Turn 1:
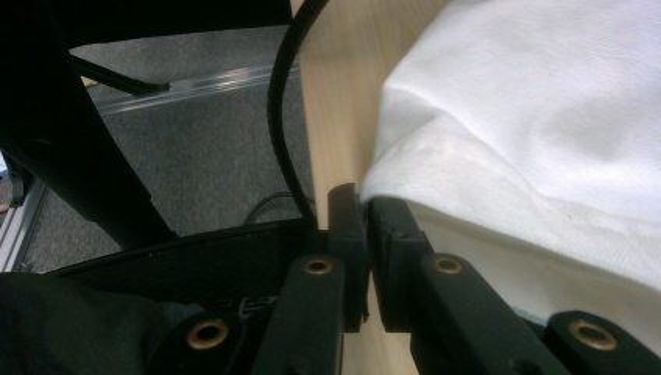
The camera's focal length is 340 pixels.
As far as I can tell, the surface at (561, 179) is one hundred thirty-five millimetres from the camera.
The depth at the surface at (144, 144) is one thousand forty-seven millimetres.
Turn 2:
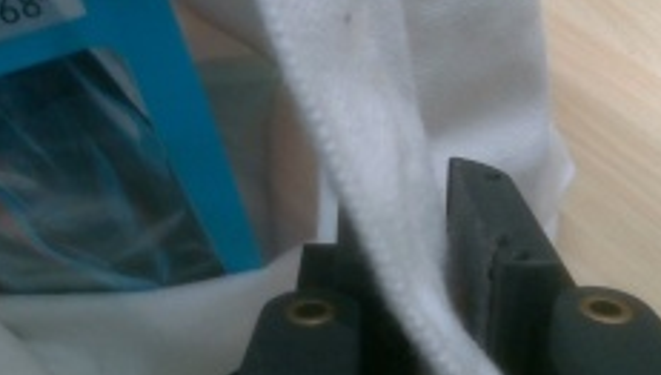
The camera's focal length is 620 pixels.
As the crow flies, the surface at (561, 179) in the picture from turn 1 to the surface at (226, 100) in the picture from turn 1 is one thousand ninety-nine millimetres.
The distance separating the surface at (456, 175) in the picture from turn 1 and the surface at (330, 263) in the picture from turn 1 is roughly seventy millimetres.
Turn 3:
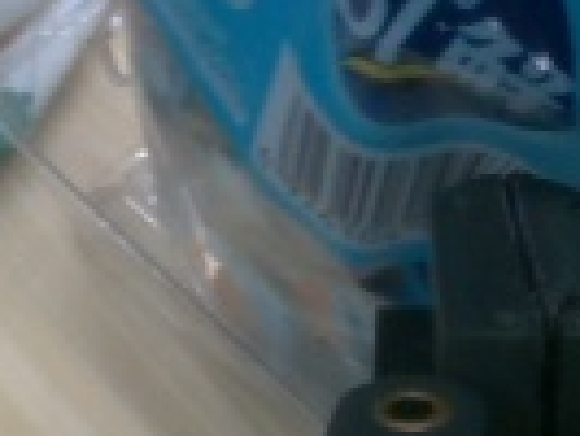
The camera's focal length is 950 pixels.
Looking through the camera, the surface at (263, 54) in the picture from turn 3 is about one hundred forty-one millimetres away.
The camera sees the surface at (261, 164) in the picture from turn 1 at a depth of nine hundred fifty-seven millimetres.
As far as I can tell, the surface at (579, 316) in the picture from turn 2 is sixty-eight millimetres from the camera.
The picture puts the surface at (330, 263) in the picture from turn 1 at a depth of seventy-one millimetres.
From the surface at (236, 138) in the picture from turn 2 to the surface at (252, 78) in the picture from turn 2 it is thirty-three millimetres.
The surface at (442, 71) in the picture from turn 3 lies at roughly ninety-six millimetres from the camera.
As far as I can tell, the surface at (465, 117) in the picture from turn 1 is one hundred fifty-seven millimetres from the camera.
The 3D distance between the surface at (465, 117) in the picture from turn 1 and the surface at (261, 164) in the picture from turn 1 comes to eight hundred forty-one millimetres.
